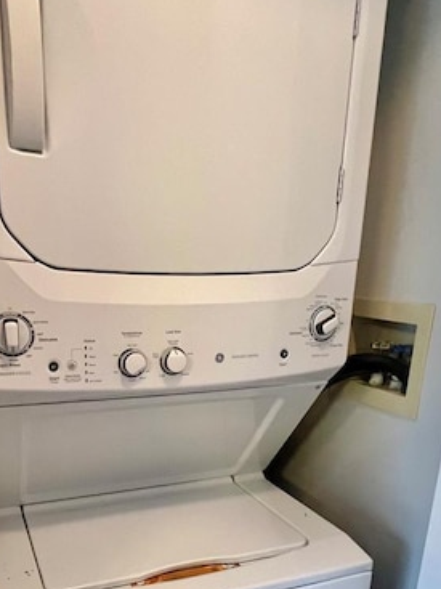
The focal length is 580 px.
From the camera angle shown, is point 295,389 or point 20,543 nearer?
point 20,543

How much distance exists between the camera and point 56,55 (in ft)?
3.02

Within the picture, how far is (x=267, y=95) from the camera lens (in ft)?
3.57

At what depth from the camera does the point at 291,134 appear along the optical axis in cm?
112

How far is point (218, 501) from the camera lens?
1.27m

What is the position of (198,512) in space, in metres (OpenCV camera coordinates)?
(-0.05, 0.48, 1.20)

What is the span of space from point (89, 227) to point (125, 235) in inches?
2.5

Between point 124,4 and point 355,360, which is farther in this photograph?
point 355,360

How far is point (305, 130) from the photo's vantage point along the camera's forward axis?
113 centimetres

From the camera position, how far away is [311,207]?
3.80 feet

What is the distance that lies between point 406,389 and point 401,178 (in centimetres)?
44

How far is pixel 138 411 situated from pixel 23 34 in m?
0.62

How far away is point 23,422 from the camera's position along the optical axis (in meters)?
1.01

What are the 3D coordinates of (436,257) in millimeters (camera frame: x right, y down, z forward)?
(420, -54, 1251)

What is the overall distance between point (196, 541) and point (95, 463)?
271mm

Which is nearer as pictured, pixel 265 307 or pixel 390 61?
pixel 265 307

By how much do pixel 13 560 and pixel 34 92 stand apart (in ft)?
2.51

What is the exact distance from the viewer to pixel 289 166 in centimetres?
112

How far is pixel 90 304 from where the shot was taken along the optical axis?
0.96 metres

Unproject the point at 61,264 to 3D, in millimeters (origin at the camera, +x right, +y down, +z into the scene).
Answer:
(-254, -41, 941)

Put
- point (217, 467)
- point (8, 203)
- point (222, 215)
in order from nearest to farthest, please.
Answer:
point (8, 203) < point (222, 215) < point (217, 467)

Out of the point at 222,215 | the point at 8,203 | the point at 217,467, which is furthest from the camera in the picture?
the point at 217,467

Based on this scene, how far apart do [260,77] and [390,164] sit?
0.43m
